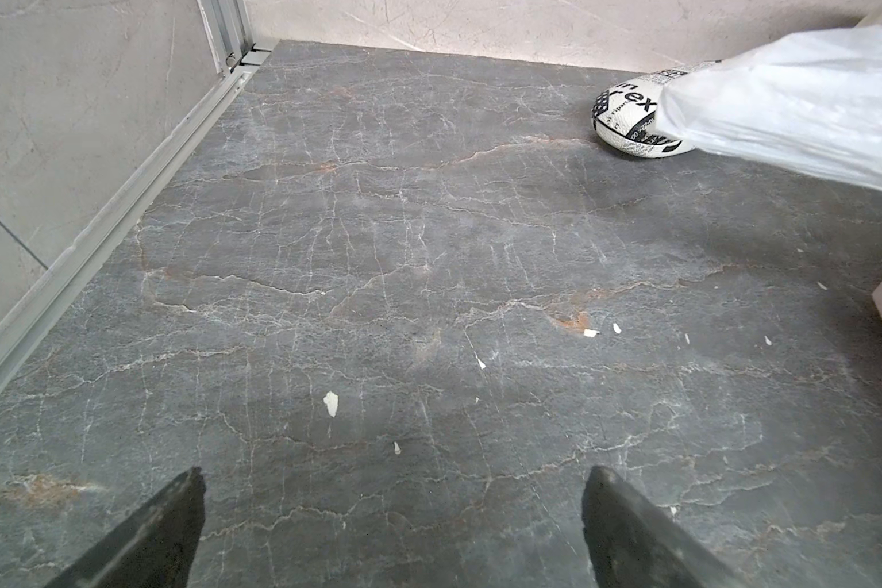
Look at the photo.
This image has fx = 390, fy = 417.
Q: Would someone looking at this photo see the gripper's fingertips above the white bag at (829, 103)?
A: No.
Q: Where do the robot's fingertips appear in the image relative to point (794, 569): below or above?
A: In the image, the robot's fingertips are above point (794, 569).
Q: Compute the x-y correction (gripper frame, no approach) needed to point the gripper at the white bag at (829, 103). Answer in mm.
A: You'd move 176 millimeters to the right and 77 millimeters up.
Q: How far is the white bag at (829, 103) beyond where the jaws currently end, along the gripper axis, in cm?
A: 10.6 centimeters in the pointing direction.
